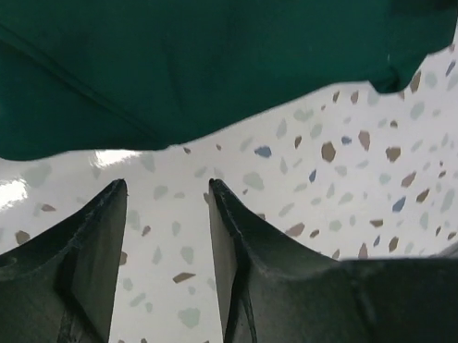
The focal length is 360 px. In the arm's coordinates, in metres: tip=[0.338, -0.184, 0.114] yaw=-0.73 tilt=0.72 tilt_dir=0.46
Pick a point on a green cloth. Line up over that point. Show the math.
Green cloth: at (142, 23)
Going straight down, the gripper lands at: (145, 156)
Offset right in the image ~ -0.002 m
Offset up in the image ~ 0.067 m
Image right, in the arm's axes = (cos(yaw), sin(yaw)) = (cos(-0.73), sin(-0.73)) = (0.745, -0.667)
Image up, in the arm's axes = (-sin(yaw), cos(yaw)) = (0.667, 0.745)
Move = offset right * image right + offset up * image up = -0.002 * (0.745, -0.667) + 0.067 * (0.667, 0.745) = (0.043, 0.051) m
Goal = tip + move = (0.338, -0.184) + (0.043, 0.051) = (0.381, -0.133) m
Distance to move = sqrt(0.043**2 + 0.051**2) = 0.067 m
Lined up already (within 0.02 m)? 0.067 >= 0.02, so no
